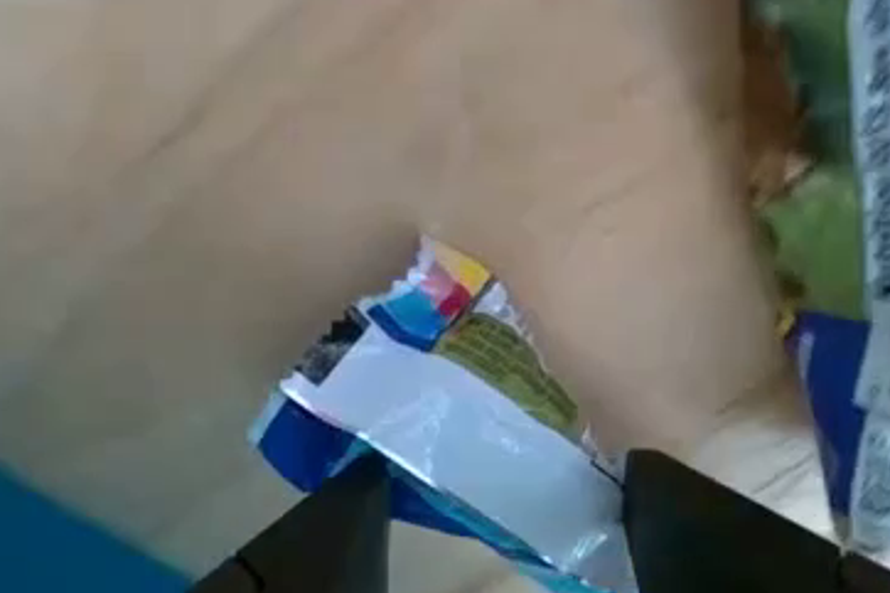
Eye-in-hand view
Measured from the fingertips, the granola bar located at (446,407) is 1.5 centimetres away.
